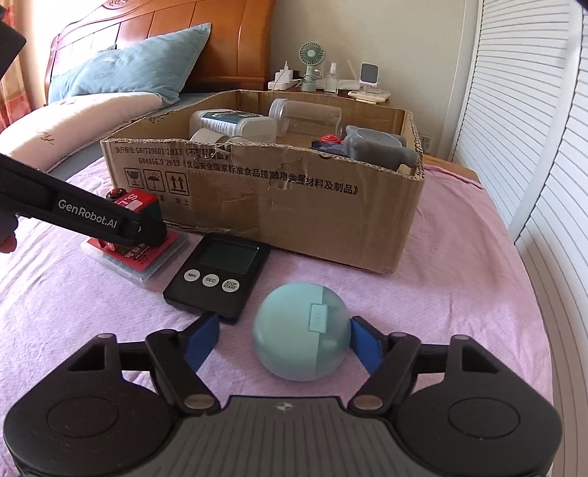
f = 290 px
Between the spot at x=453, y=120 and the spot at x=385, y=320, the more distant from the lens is the spot at x=453, y=120.
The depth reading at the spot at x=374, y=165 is 14.8 cm.
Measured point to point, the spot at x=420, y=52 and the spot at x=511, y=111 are 57.6 cm apart.
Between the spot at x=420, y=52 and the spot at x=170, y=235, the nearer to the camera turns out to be the spot at x=170, y=235.
